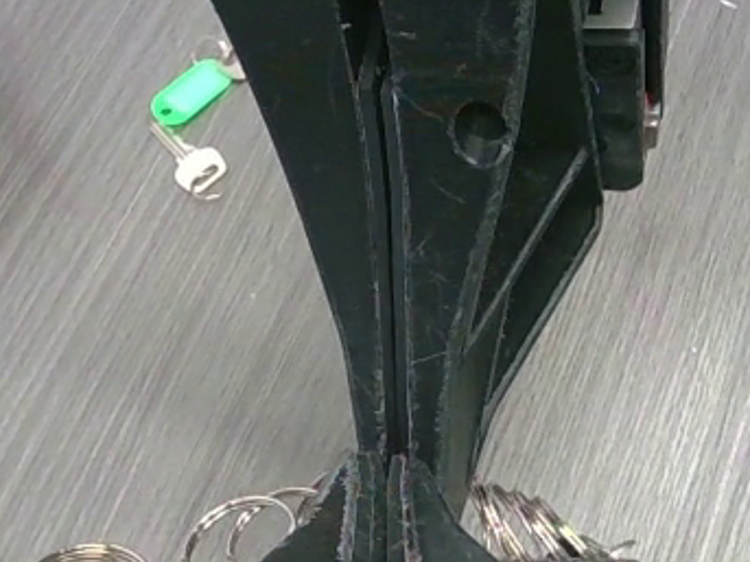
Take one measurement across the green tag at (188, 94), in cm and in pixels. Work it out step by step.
Real span ≈ 4.2 cm
Edges: (158, 119), (221, 68)
Span in pixels = √((221 - 158)² + (119 - 68)²) = 81 px
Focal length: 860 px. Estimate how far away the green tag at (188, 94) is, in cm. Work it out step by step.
Distance from the camera = focal length · real span / span in pixels = 860 · 4.2 / 81 = 44.6 cm
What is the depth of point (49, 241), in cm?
41.9
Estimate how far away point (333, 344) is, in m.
0.384
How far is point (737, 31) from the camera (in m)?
0.425
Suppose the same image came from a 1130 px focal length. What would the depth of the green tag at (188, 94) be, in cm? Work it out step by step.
Distance from the camera = focal length · real span / span in pixels = 1130 · 4.2 / 81 = 58.6 cm
